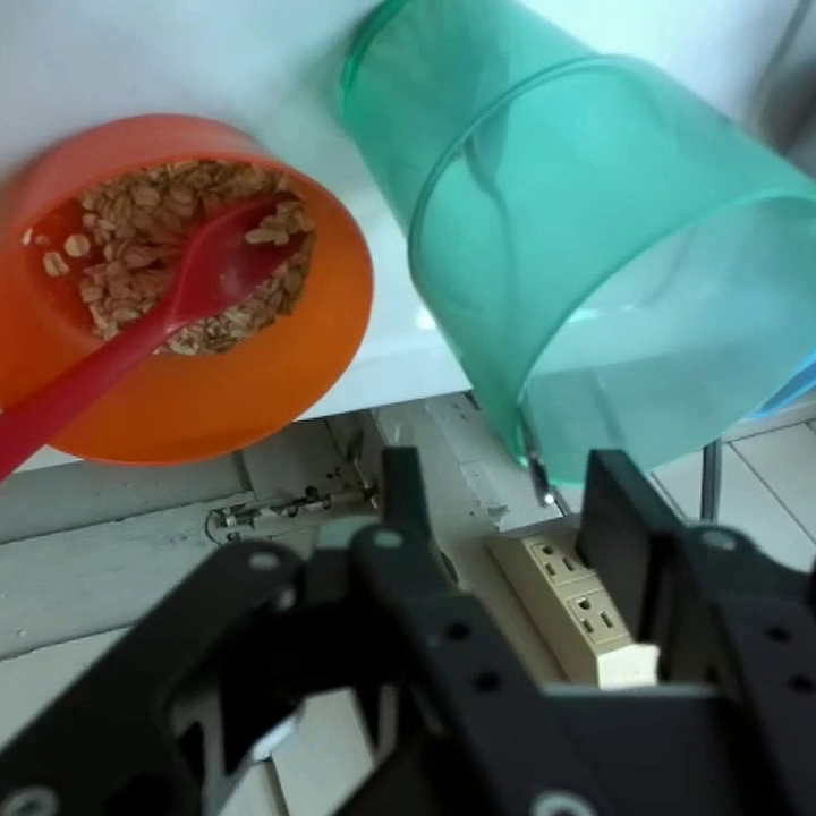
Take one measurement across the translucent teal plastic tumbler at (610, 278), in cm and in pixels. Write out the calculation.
True size: about 15.2 cm
Opposite edges: (343, 81), (770, 396)
Size in the image = sqrt((770 - 343)^2 + (396 - 81)^2) = 531 px
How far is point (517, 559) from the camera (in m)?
0.49
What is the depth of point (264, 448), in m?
0.63
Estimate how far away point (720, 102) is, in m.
0.32
